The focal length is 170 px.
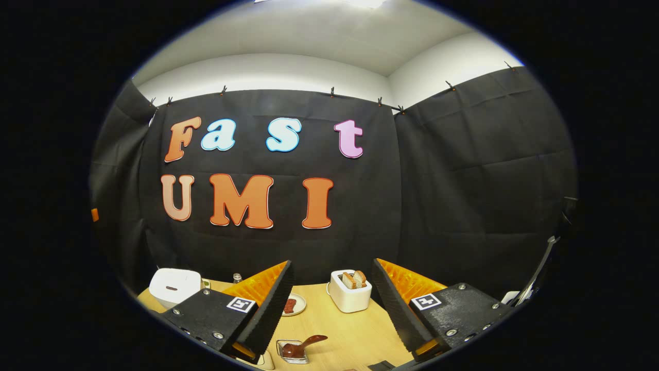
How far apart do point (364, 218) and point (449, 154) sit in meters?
0.650

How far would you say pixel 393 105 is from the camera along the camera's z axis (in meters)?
1.660

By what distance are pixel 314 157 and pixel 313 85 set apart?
3.033 ft

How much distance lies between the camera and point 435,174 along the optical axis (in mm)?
810

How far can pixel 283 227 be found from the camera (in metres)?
0.803

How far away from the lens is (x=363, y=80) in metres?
1.545

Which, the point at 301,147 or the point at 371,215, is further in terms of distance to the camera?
the point at 371,215

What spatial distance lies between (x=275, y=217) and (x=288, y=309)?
506 mm

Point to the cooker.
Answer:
[174, 286]

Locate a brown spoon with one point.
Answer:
(304, 344)

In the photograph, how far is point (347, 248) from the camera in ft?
2.958

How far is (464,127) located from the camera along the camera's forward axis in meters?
0.622

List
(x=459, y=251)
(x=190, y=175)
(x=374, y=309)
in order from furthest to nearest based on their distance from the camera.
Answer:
(x=190, y=175) > (x=459, y=251) > (x=374, y=309)

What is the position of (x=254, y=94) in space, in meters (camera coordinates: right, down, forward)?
(-0.482, -0.675, 0.804)

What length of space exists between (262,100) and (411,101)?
4.861 feet

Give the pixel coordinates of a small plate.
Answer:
[300,304]

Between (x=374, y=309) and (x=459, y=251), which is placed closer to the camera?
(x=374, y=309)

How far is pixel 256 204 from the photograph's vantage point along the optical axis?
0.764 m

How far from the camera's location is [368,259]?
0.931m

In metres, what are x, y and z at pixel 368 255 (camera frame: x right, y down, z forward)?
(0.230, 0.470, 0.932)
